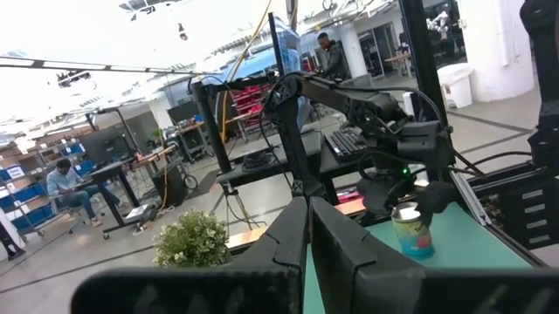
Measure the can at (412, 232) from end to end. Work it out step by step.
Real span ≈ 10.8 cm
Edge pixels: (403, 203), (420, 256)
Apparent span = sqrt((420 - 403)^2 + (256 - 203)^2) = 56 px
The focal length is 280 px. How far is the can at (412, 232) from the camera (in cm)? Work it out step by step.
Depth = focal length * real span / apparent span = 280 * 10.8 / 56 = 54.0 cm
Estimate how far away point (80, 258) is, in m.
3.64
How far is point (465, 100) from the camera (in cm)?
413.7
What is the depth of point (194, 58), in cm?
456.5
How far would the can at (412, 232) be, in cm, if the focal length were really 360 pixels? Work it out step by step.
Depth = focal length * real span / apparent span = 360 * 10.8 / 56 = 69.4 cm
